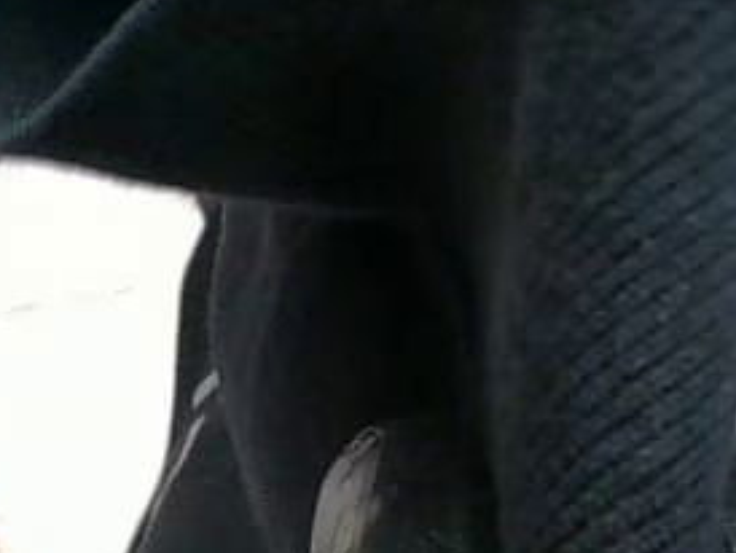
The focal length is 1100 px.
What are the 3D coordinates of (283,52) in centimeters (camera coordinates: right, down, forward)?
(-0.5, -1.4, 7.4)

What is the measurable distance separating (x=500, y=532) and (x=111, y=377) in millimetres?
921

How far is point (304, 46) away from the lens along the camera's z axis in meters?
0.07

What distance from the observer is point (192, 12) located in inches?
2.82

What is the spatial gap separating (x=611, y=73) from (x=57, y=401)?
0.92 meters

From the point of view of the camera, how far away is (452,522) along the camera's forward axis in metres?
0.06

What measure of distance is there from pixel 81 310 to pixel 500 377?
0.96 m

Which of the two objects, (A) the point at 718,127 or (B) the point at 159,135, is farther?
(B) the point at 159,135

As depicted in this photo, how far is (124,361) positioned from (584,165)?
933 millimetres

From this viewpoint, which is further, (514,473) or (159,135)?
(159,135)

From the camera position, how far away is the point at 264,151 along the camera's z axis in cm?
8.1

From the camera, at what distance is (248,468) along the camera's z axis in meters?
0.12

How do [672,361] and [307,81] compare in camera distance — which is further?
[307,81]

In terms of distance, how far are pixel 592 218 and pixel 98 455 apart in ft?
2.94

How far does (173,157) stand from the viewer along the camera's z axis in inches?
3.18

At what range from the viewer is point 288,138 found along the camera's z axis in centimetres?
8.0

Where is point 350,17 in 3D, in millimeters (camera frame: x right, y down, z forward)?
(-1, -16, 71)

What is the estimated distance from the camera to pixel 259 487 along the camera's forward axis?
0.12m

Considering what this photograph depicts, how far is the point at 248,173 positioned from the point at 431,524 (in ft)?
0.10

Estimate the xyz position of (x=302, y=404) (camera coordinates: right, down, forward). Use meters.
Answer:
(-0.006, 0.013, 0.108)

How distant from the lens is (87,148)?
0.08 meters
